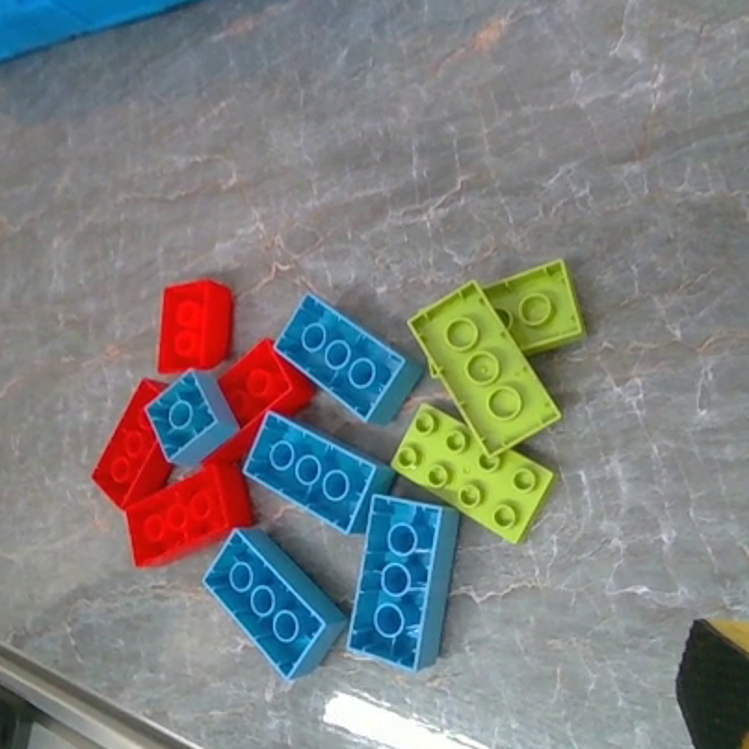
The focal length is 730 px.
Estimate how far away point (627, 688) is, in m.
0.26
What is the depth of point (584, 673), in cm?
26.5
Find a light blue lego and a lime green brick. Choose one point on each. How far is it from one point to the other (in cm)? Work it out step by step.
Light blue lego: at (400, 608), depth ≈ 28.5 cm
Lime green brick: at (499, 491), depth ≈ 28.6 cm
Offset across the image ≈ 6.0 cm
Depth offset = 28.6 − 28.5 = 0.1 cm
Straight-line distance = √(offset across the image² + depth offset²) = √(6.0² + 0.1²) = 6.0 cm
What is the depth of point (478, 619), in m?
0.29
